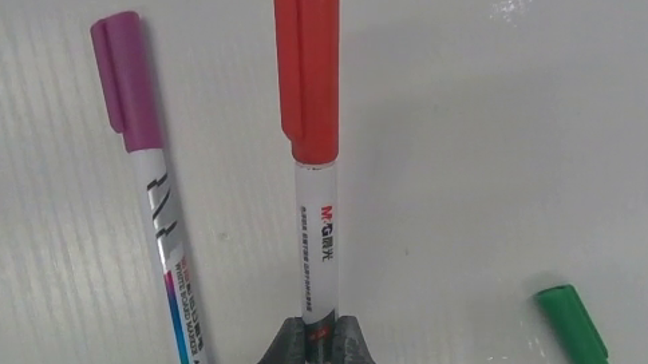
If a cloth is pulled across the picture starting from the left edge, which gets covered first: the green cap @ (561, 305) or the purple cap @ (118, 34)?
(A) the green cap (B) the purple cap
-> (B) the purple cap
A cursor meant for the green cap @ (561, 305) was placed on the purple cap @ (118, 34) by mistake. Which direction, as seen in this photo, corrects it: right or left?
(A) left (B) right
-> (B) right
